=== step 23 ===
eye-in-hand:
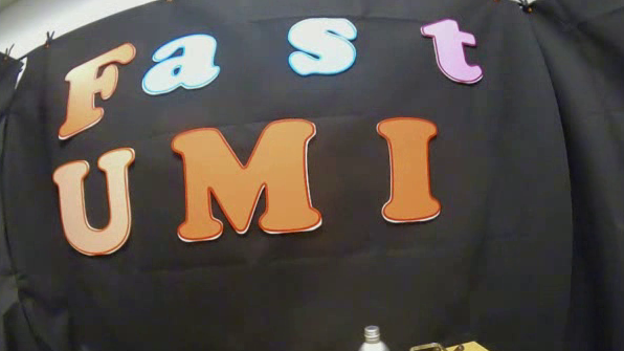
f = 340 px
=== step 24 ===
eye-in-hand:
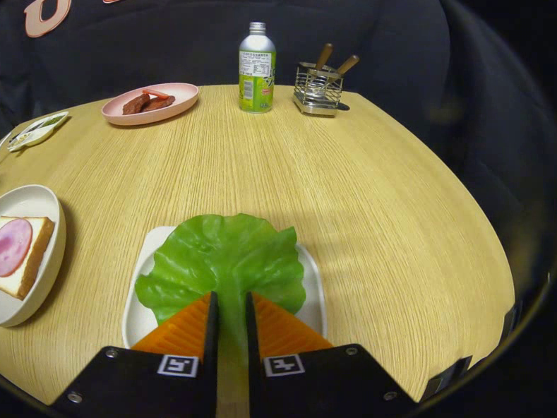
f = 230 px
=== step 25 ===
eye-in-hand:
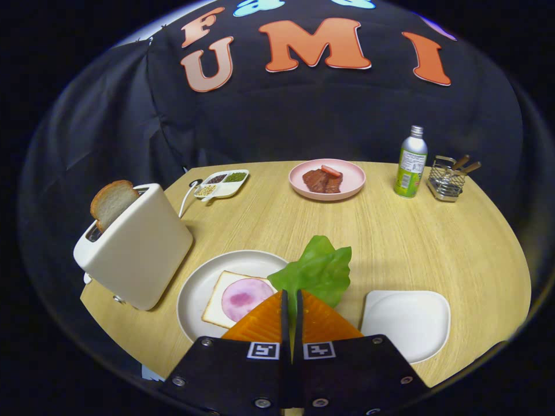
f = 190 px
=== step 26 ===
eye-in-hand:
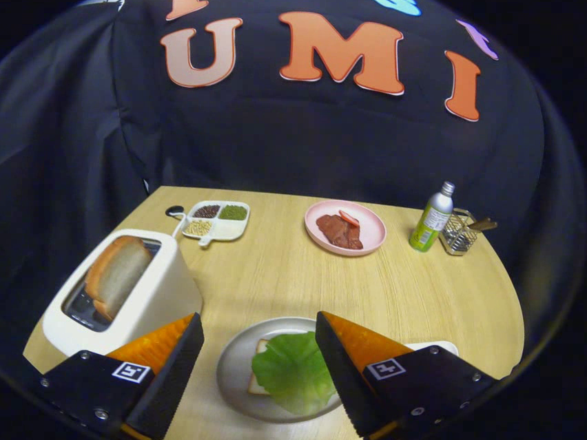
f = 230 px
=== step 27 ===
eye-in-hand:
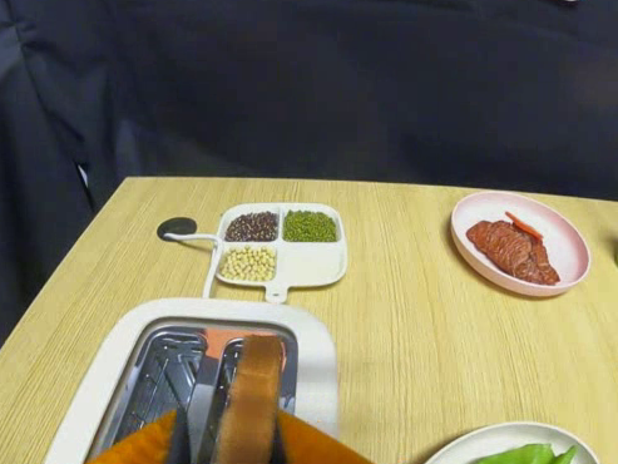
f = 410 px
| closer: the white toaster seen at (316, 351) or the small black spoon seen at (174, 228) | the white toaster |
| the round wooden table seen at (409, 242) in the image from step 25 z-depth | 28.2 cm |
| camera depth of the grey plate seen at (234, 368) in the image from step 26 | 23.5 cm |
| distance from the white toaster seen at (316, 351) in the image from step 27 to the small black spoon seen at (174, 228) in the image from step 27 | 38.7 cm |
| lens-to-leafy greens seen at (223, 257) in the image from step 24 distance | 15.7 cm |
